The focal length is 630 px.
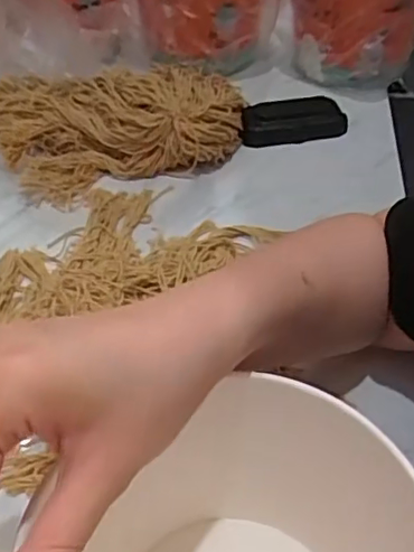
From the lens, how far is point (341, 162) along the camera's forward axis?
2.041ft

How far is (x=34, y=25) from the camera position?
630 mm

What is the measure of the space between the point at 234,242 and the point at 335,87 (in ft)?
0.856

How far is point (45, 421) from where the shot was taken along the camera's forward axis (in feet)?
0.694

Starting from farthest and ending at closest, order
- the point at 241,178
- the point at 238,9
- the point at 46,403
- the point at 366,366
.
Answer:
the point at 238,9 > the point at 241,178 > the point at 366,366 > the point at 46,403

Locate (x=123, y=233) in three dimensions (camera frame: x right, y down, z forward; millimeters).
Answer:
(-73, -37, 552)

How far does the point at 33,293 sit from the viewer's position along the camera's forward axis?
19.94 inches

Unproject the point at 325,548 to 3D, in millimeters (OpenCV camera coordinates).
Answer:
(69, 158, 368)

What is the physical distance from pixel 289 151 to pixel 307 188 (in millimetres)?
60

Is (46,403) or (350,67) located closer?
(46,403)

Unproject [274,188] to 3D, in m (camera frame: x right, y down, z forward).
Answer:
(0.063, -0.082, 0.593)

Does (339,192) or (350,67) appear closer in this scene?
(339,192)

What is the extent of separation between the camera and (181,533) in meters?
0.371

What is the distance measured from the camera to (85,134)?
616mm

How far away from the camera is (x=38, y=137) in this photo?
62.1cm

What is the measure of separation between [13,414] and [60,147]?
1.507ft

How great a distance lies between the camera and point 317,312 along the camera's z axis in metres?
0.338

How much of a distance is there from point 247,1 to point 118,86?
16.8 cm

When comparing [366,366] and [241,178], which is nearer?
[366,366]

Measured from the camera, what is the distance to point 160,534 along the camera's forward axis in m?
0.368

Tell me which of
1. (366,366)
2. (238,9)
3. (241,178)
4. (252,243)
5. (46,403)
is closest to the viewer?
(46,403)

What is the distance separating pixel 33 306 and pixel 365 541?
27.4 centimetres

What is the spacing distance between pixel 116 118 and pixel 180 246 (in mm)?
162
